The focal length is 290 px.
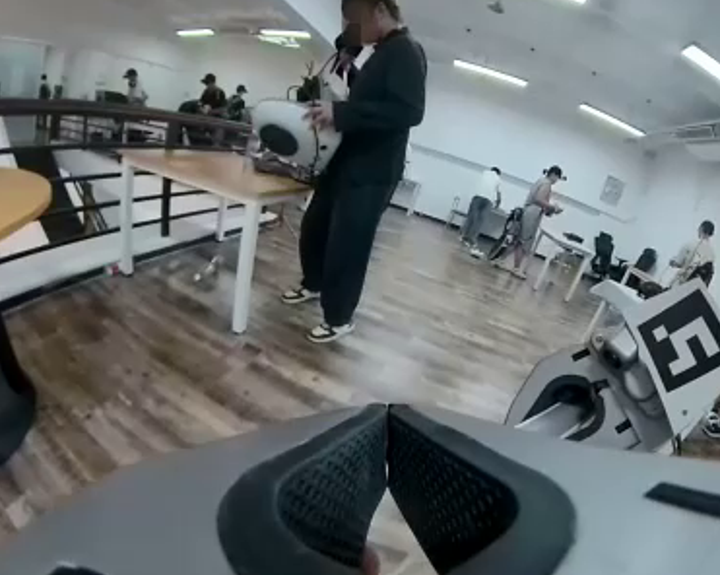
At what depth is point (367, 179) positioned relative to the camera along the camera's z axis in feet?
4.446

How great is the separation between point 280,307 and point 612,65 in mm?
5107

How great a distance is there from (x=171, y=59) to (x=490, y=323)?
8.346 meters

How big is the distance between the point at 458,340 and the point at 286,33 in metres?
5.737

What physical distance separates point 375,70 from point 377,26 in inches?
10.28

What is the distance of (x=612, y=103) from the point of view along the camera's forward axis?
343.4 cm

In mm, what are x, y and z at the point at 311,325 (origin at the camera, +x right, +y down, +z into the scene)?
(-291, 228, 1758)

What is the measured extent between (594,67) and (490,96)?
2.069 meters

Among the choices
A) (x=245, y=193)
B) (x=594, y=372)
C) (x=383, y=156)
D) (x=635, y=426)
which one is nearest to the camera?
(x=635, y=426)

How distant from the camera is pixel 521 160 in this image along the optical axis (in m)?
4.819

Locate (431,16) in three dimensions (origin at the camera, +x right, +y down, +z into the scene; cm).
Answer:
(99.6, -399.1, 322.4)

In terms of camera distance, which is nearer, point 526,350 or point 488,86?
point 526,350

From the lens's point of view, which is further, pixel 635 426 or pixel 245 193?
pixel 245 193

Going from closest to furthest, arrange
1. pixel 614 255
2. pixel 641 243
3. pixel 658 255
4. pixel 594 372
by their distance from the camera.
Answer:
pixel 594 372 → pixel 658 255 → pixel 641 243 → pixel 614 255

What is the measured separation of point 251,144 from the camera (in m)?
1.506

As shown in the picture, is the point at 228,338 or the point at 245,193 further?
the point at 228,338

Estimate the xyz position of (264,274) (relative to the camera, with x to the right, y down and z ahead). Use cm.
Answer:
(-70.6, -8.8, 214.2)

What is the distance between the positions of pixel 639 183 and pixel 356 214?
21.245 ft

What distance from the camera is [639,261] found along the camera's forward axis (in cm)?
400.3

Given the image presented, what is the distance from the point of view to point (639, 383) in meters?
0.152

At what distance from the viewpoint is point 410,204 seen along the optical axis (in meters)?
5.768

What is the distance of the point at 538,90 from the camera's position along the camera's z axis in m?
4.212

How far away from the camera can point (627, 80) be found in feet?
8.689
